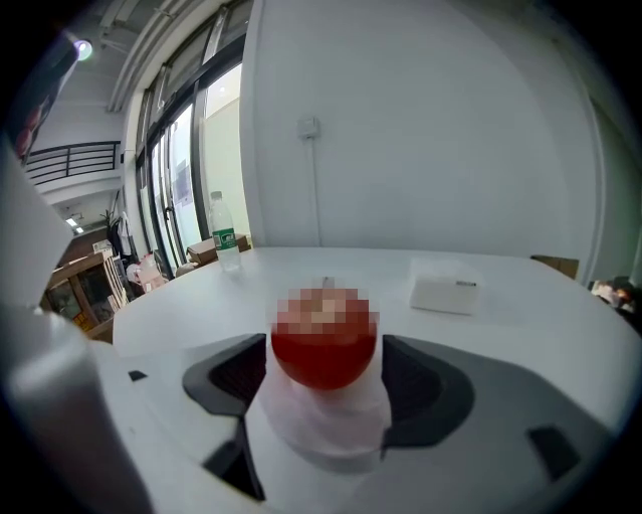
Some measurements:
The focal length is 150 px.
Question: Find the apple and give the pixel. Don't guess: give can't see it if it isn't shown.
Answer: (x=325, y=346)

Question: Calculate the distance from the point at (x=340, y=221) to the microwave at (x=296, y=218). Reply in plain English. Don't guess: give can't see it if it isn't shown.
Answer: can't see it

